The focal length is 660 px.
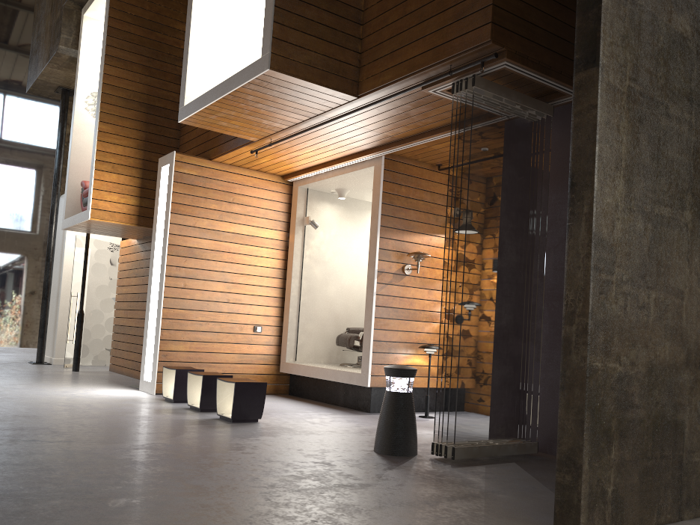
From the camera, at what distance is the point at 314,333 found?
30.7 feet

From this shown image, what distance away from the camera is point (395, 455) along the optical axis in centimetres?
505

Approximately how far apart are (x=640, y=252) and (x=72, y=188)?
895 centimetres

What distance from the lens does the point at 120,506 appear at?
3.19 m

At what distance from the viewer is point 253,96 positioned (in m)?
6.24

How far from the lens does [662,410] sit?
357cm

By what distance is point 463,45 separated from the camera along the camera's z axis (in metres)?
5.05

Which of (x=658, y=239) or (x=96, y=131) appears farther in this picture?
(x=96, y=131)

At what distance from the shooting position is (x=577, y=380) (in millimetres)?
3221

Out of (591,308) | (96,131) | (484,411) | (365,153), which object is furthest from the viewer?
(96,131)

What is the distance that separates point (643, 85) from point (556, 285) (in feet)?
8.18

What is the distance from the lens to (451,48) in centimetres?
515

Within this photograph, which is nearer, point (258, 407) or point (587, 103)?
point (587, 103)

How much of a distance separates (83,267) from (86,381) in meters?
2.49

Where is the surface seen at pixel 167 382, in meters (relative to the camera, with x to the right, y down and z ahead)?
(-2.16, 1.42, 7.74)

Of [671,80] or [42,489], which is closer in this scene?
[42,489]

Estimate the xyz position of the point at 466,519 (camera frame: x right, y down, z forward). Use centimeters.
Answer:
(60, 133, 339)

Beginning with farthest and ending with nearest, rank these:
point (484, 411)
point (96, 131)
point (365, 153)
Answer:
point (96, 131) > point (365, 153) > point (484, 411)

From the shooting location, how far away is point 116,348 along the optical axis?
1124cm

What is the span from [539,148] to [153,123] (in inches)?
234

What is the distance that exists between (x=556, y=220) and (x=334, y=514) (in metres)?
3.59

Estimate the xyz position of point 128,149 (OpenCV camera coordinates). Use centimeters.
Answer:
(-310, -157, 929)

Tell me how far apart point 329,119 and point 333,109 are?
0.30m
